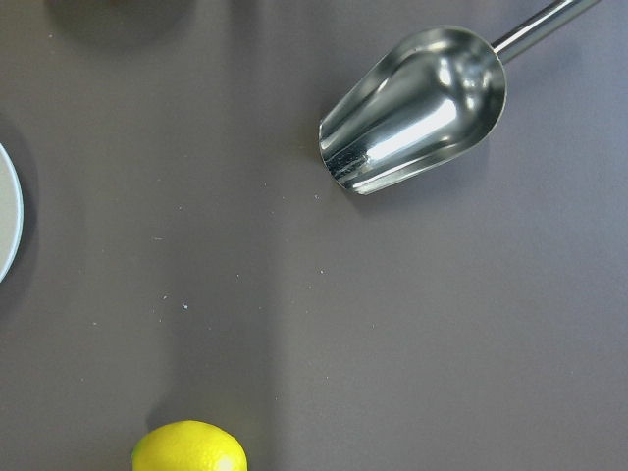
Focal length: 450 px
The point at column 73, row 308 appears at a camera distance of 0.387 m.
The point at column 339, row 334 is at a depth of 0.376 m.
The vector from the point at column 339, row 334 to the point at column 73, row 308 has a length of 0.227 m.
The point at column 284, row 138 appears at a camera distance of 0.383 m.
